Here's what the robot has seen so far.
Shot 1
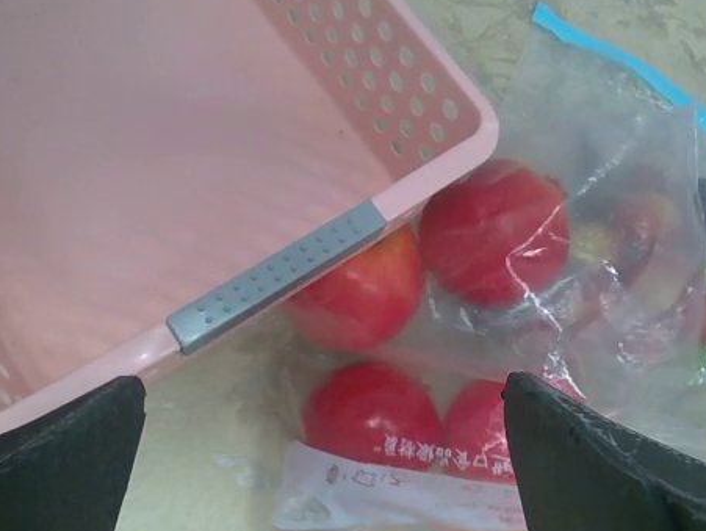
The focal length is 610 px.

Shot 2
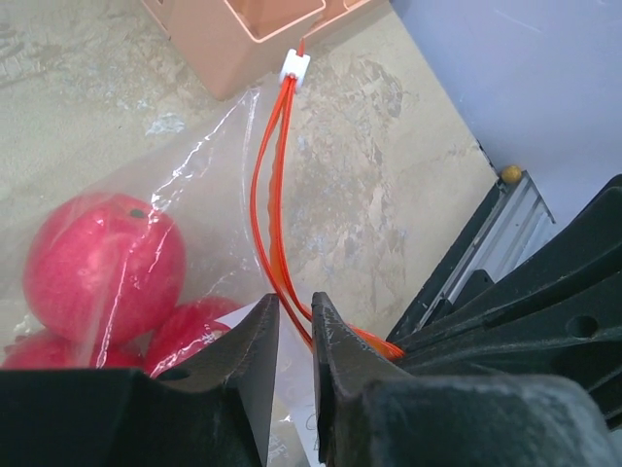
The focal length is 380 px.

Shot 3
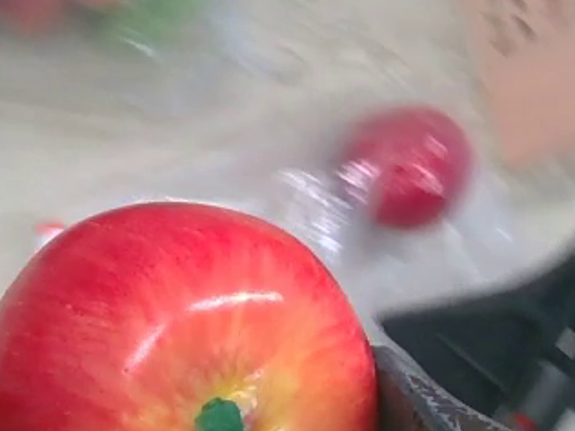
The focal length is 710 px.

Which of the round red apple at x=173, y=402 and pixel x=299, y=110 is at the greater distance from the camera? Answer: Pixel x=299, y=110
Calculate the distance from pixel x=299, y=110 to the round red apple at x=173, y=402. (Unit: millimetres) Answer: 343 millimetres
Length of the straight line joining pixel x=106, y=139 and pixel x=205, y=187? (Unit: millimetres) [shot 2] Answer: 80 millimetres
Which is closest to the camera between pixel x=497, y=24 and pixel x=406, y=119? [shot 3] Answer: Pixel x=406, y=119
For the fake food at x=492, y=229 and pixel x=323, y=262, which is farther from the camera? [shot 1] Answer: The fake food at x=492, y=229
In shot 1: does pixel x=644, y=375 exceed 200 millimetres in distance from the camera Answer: Yes
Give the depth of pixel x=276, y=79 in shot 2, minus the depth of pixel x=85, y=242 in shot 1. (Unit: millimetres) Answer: 86 millimetres
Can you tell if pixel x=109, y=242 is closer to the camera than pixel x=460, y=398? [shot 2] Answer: No
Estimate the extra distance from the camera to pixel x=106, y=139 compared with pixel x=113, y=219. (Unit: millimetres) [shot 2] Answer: 78 millimetres
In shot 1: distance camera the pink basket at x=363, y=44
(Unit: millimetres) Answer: 268 millimetres
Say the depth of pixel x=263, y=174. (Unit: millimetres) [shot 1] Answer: 301 millimetres
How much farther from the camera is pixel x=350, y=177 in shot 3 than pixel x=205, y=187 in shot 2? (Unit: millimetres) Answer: 106 millimetres
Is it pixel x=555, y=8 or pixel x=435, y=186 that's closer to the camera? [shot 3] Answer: Pixel x=435, y=186
